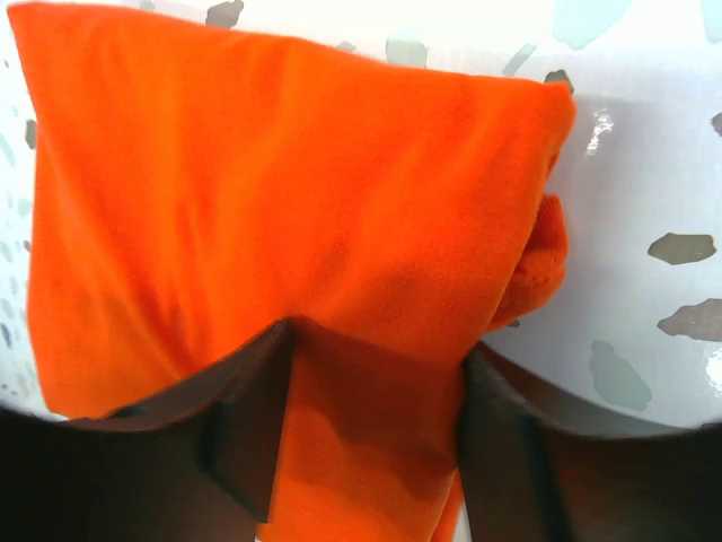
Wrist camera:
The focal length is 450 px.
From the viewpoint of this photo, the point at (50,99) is 7.2 in away.
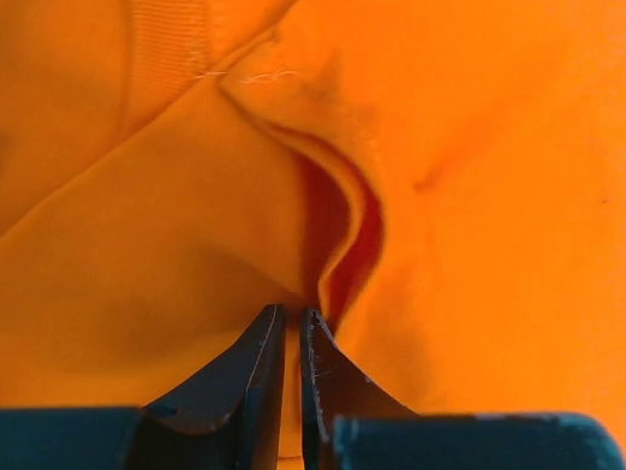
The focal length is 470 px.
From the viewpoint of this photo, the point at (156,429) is 1.3 in away.
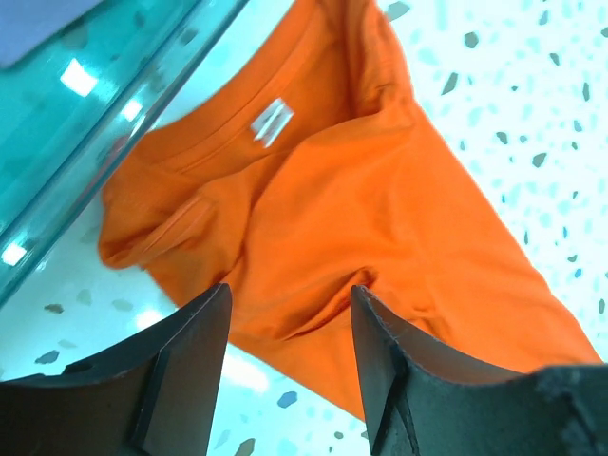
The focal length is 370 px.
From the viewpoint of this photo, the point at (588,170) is 15.9 in away.
